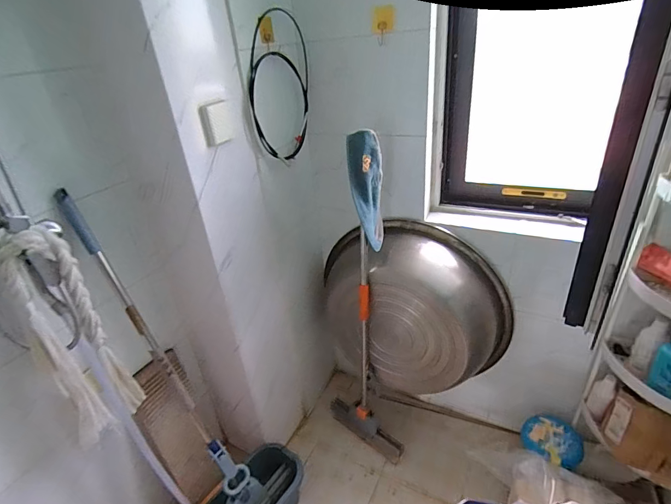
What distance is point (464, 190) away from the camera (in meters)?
1.444

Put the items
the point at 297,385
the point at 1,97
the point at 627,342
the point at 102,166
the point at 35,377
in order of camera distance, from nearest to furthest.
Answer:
the point at 1,97 < the point at 35,377 < the point at 102,166 < the point at 627,342 < the point at 297,385

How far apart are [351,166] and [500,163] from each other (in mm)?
599

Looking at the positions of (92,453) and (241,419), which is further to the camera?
(241,419)

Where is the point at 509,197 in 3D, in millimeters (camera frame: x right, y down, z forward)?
(636, -200, 1394)

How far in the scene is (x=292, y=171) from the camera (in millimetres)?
1394

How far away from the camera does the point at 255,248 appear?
4.254 ft

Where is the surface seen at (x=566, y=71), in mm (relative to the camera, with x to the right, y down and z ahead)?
(714, -557, 1179)

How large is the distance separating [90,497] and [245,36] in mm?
1506

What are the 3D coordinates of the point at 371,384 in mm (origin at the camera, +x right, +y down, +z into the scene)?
(154, 570, 1642)

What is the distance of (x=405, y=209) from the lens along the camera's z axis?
4.676ft

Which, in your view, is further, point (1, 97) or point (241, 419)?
point (241, 419)

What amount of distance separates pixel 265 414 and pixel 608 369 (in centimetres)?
124.1

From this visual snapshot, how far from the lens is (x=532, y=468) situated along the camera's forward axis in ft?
4.061

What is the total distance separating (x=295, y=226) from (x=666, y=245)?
1156 millimetres

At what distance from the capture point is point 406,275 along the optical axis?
4.536ft

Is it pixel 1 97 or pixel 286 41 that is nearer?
pixel 1 97

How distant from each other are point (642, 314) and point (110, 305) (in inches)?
61.19

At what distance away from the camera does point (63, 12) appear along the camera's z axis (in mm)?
969

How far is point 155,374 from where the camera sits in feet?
4.316

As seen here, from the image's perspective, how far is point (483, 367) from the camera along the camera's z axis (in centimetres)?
147.5

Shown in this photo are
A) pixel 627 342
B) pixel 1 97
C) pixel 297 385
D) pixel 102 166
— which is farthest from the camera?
pixel 297 385

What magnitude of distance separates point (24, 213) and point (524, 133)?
4.790ft
